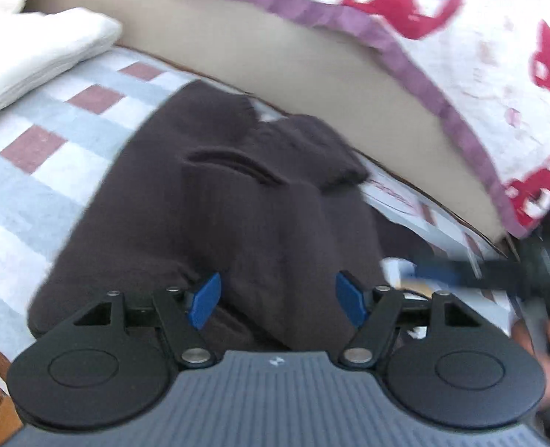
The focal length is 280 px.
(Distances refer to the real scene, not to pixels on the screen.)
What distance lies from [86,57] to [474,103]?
697mm

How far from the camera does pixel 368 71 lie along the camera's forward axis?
1.352 feet

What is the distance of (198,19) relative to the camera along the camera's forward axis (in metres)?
0.377

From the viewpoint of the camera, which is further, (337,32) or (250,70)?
(250,70)

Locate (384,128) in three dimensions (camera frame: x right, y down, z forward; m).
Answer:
(0.211, -0.183, 0.484)

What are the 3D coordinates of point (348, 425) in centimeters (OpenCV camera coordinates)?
(1.4, 3.8, 4.1)

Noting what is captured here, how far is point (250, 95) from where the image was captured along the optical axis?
1.570 ft

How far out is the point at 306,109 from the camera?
48.5 centimetres

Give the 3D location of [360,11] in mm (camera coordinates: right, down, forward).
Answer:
(135, -335, 329)

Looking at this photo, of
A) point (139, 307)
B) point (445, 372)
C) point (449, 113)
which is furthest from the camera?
point (449, 113)

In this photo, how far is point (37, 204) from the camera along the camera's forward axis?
0.196 meters

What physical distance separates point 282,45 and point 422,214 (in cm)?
43.5

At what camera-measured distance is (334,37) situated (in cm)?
37.8

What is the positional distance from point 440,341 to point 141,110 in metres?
0.426

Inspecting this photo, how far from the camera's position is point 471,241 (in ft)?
1.963

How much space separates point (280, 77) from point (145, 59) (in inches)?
10.78

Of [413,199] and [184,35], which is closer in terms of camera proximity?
[184,35]

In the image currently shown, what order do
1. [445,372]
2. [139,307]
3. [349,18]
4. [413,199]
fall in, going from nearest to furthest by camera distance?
[445,372]
[139,307]
[349,18]
[413,199]

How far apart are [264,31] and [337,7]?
0.130m

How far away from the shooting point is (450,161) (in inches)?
19.75

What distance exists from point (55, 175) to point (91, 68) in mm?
258

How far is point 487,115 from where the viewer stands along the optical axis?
39.9 centimetres
